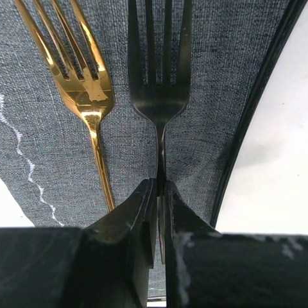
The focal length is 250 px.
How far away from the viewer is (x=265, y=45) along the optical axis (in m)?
0.093

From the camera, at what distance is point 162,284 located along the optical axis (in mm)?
63

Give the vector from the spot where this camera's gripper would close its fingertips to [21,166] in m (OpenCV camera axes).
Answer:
(-0.082, -0.010, 0.001)

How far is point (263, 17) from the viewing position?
8.7cm

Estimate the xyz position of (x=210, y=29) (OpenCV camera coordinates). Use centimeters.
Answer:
(2.1, -4.6, 9.1)

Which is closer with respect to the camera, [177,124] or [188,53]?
[188,53]

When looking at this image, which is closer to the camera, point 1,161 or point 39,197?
point 1,161

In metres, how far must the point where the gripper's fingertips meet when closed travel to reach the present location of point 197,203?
0.037

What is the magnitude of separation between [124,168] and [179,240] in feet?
0.384

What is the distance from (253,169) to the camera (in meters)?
0.133

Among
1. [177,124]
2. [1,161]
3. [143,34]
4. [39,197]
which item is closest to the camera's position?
[143,34]

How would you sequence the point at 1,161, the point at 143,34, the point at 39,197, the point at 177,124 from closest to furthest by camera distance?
the point at 143,34 < the point at 177,124 < the point at 1,161 < the point at 39,197

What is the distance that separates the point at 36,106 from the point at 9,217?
0.114 metres

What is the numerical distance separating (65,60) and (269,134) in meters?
0.095

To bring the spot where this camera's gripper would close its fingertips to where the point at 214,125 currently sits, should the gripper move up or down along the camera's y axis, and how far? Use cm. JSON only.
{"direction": "up", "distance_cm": 3.2}

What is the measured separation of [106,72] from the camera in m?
0.105

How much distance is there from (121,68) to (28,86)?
43 millimetres

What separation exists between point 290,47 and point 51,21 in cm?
8.6

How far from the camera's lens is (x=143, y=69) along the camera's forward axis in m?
0.105

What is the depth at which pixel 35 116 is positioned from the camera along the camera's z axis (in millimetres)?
125

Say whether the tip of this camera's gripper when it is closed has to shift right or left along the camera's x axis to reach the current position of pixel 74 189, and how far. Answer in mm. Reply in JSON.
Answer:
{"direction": "left", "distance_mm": 55}

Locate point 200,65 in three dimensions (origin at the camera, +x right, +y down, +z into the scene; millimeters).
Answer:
(19, -36, 102)

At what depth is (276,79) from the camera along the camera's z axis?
95 mm

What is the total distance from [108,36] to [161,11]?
0.074 feet

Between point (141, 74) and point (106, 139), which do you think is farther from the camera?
point (106, 139)

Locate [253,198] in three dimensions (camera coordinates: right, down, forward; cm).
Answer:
(6.2, 2.7, 15.1)

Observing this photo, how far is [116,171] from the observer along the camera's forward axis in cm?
15.2
